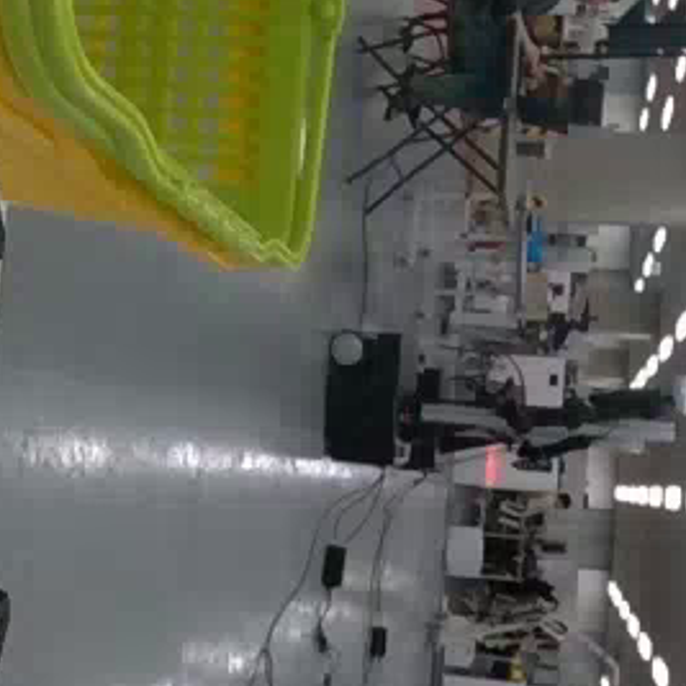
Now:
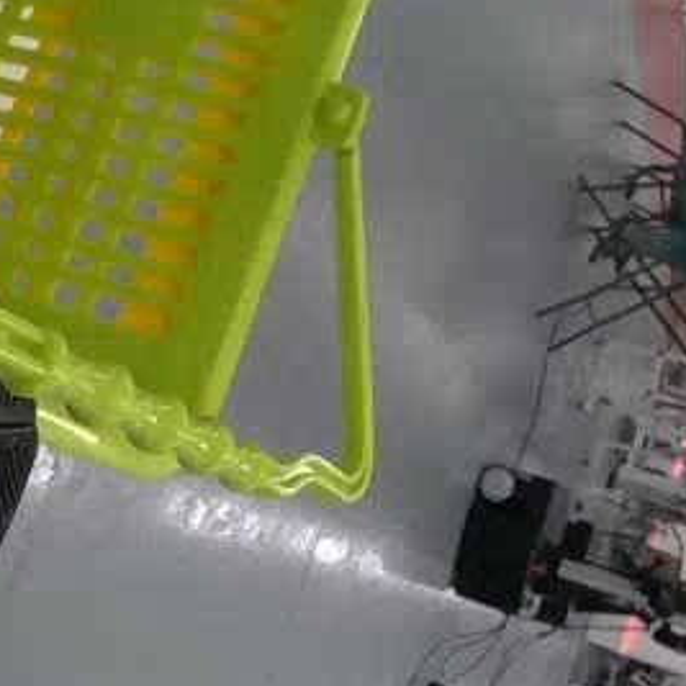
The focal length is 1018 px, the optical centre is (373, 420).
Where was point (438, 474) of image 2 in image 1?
[294, 349]
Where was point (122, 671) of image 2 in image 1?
[63, 586]
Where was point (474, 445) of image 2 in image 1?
[317, 317]
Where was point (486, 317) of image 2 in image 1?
hidden
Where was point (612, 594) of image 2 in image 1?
[473, 425]
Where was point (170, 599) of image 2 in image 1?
[89, 511]
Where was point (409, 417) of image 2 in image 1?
[257, 300]
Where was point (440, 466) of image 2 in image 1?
[294, 341]
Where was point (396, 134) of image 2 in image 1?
hidden
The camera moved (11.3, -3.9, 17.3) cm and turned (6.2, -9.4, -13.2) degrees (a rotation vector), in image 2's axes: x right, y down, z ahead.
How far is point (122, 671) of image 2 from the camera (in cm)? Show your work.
Same point in image 1: (63, 586)
Lens distortion: small
Without the rotation = (63, 586) rotated by (-6.2, 9.4, 13.2) degrees = (192, 636)
Shift in x = 192 − 122 = 70 px
Pixels from centre = 192 − 373 = -181 px
Depth = (focal length × move right − pixels from centre × move ahead) / shift = (1018 × 11.3 − (-181) × 17.3) / 70 = (11503.4 − (-3131.3)) / 70 = 14634.7 / 70 = 209.1 cm
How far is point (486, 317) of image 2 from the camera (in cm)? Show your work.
Same point in image 1: hidden, so can't triangulate
Estimated depth ≈ 384.0 cm
